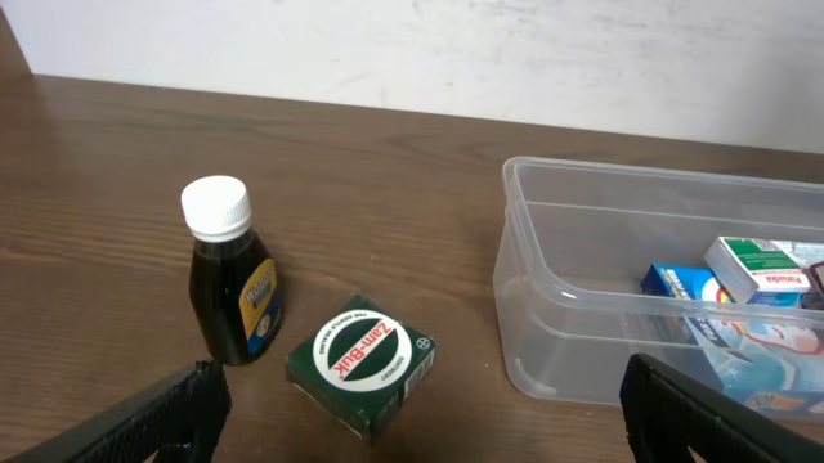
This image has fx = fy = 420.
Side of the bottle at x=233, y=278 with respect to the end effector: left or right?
Left.
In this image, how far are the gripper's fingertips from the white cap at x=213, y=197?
Around 152 millimetres.
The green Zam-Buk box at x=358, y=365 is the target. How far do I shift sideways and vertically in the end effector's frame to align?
31 millimetres left, 95 millimetres down.
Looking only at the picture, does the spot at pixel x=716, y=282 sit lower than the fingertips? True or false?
False.
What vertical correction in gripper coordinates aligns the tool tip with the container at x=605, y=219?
55 millimetres down.
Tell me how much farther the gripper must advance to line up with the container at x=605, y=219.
Around 212 millimetres.
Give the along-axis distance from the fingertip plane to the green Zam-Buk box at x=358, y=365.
Around 104 millimetres.
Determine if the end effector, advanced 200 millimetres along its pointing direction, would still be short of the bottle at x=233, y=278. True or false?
False.
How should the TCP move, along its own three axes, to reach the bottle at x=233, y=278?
93 millimetres left, 44 millimetres down, 112 millimetres forward.
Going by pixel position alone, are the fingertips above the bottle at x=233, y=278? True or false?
False.
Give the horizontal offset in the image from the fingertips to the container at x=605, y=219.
142 millimetres right.
